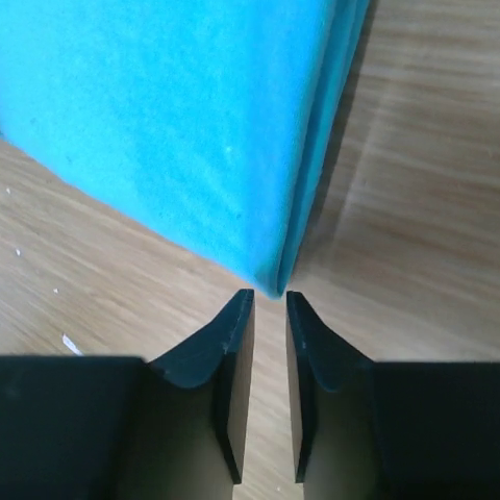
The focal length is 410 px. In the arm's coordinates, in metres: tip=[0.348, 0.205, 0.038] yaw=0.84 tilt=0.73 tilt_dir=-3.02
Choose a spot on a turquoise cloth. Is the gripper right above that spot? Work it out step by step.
Turquoise cloth: at (184, 111)
Where the gripper would land: (271, 296)
Offset right in the picture ≈ -0.029 m
Offset up in the picture ≈ 0.064 m
Picture right, in the arm's axes = (cos(yaw), sin(yaw)) = (cos(0.84), sin(0.84)) = (0.667, 0.745)
Picture up, in the arm's axes = (-sin(yaw), cos(yaw)) = (-0.745, 0.667)
Move = offset right · picture right + offset up · picture up = -0.029 · (0.667, 0.745) + 0.064 · (-0.745, 0.667) = (-0.067, 0.021) m
Goal = tip + move = (0.348, 0.205) + (-0.067, 0.021) = (0.281, 0.226) m
Distance to move = √((-0.067)² + 0.021²) = 0.070 m
Lined up (within 0.02 m)? 0.070 ≥ 0.02, so no
